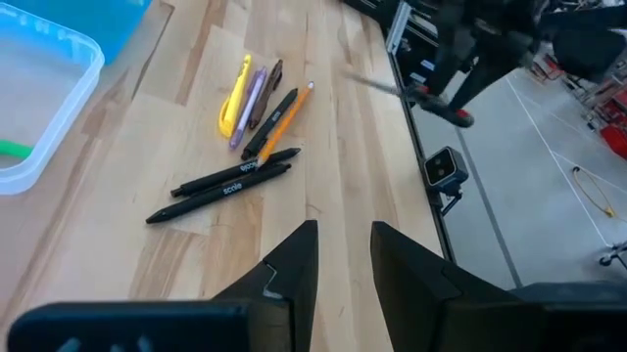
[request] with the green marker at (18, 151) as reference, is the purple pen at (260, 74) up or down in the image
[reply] Up.
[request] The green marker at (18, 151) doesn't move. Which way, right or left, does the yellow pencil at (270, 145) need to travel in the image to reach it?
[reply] Left.
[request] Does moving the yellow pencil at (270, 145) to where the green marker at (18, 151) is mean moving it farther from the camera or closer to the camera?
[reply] Closer.
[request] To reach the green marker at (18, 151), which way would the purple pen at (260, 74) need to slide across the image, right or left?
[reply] Left.
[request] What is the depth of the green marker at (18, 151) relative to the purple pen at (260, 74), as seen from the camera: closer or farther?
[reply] Closer.
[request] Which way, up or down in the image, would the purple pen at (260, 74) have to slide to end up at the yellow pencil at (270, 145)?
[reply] Down.
